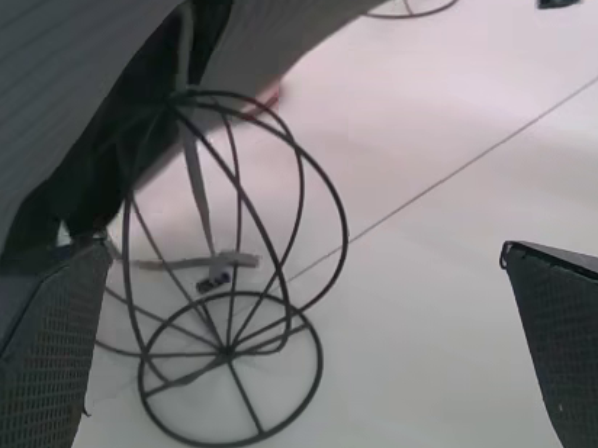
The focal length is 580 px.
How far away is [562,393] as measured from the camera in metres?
0.089

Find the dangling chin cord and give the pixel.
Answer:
(202, 192)

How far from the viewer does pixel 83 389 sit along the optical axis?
0.284 feet

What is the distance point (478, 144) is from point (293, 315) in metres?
0.231

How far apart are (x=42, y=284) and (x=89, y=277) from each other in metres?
0.018

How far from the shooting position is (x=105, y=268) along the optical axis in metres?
0.097

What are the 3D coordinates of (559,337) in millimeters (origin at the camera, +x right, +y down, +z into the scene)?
(39, 17, 89)

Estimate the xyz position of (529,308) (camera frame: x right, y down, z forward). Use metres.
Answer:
(0.038, 0.014, 0.097)

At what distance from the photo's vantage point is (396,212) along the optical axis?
447 millimetres

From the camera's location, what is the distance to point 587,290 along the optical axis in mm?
82

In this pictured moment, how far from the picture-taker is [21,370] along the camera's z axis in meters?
0.065

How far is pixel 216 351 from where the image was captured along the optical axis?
0.381 meters

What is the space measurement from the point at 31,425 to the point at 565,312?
75 millimetres

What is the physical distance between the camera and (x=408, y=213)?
446mm
